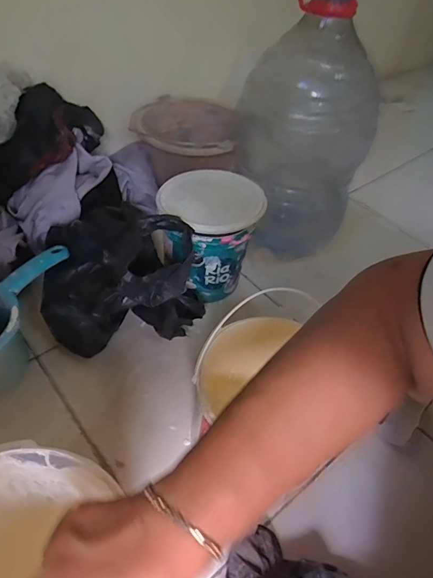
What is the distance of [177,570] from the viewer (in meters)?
0.227

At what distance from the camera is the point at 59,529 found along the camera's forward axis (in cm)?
24.8

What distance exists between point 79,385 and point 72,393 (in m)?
0.014

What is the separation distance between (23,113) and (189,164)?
0.304 m

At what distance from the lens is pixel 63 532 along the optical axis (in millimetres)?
246

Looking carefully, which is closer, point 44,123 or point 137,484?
point 137,484

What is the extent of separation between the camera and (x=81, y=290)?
1.964ft

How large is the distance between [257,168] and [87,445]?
1.776 feet

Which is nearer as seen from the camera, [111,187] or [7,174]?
[7,174]

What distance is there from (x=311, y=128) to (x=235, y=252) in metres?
0.219

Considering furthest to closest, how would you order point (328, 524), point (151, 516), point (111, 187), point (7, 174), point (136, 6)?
point (136, 6), point (111, 187), point (7, 174), point (328, 524), point (151, 516)

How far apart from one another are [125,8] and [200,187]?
0.716m

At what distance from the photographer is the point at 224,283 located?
70.6 centimetres

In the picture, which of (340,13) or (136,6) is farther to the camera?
(136,6)

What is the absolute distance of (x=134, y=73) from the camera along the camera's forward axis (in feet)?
4.017

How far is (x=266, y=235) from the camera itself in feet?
2.566

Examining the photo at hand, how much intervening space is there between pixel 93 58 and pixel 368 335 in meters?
1.263

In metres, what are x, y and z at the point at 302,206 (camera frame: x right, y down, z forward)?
(0.150, -0.144, 0.724)

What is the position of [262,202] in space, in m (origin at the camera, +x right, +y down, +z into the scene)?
(0.074, -0.138, 0.667)

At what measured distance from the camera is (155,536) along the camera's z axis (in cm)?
23.1

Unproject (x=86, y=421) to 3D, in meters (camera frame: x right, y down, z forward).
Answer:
(-0.184, 0.187, 0.569)

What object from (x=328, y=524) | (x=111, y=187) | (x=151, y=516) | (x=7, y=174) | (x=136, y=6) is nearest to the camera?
(x=151, y=516)

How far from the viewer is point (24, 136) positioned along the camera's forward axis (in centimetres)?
67.4
